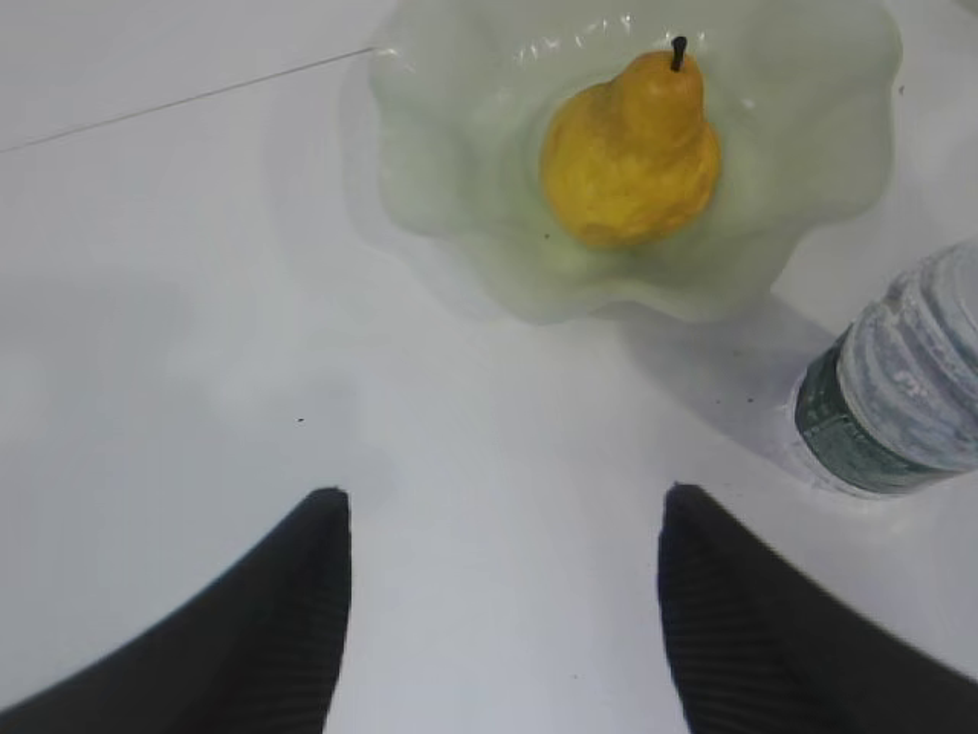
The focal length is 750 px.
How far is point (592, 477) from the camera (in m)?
0.315
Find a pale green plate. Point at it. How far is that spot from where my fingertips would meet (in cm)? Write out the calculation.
Where the fingertips would meet: pixel (504, 540), depth ≈ 12.0 cm
Pale green plate: pixel (469, 75), depth ≈ 36.3 cm
Forward = object depth - fingertip depth = 36.3 - 12.0 = 24.3 cm
Right of the fingertips ≈ -1.2 cm
Down from the fingertips ≈ -16.0 cm
Distance = sqrt(forward^2 + right^2 + down^2) = sqrt(24.3^2 + (-1.2)^2 + (-16.0)^2) = 29.1 cm
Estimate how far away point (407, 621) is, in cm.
30.6
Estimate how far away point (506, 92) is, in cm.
37.5
